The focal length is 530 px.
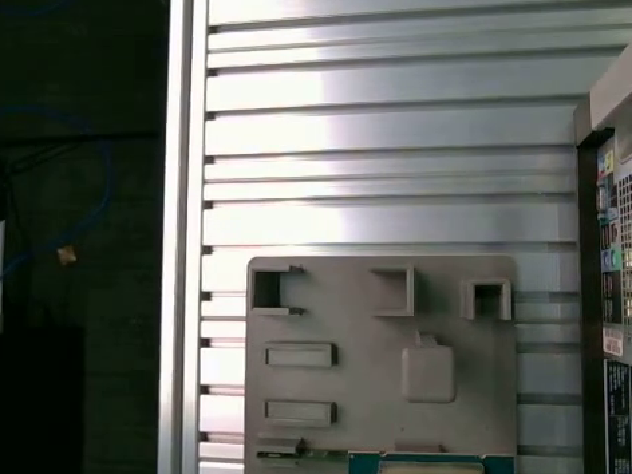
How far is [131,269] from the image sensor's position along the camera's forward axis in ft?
4.586

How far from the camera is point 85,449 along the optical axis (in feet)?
4.534

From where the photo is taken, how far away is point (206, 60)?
19.37 inches

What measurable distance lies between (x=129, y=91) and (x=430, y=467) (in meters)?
1.467

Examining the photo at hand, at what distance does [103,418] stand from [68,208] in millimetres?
559

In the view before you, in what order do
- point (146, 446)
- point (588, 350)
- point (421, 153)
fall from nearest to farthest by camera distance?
point (588, 350) → point (421, 153) → point (146, 446)

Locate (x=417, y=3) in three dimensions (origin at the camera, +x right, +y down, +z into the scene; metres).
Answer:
(0.085, -0.197, 0.449)

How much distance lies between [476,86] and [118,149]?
47.19 inches

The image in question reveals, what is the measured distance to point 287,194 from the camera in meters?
0.459

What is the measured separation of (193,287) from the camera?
0.470 m

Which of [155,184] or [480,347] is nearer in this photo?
[480,347]

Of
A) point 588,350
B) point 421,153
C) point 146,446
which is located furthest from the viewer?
point 146,446

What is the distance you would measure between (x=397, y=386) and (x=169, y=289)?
8.42 inches

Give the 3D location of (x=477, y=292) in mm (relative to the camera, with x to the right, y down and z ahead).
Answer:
(123, 42, 395)

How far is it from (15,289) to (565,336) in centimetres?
144.7

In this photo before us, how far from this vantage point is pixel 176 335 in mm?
464

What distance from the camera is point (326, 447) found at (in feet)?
1.374

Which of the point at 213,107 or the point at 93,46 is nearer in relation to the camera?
the point at 213,107

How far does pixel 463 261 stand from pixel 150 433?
3.869ft

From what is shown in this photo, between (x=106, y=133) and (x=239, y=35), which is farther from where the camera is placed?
(x=106, y=133)

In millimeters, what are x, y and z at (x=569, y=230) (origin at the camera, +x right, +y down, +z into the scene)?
(199, -5, 405)

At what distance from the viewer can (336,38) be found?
1.515 feet

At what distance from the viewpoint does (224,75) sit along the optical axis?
1.590ft
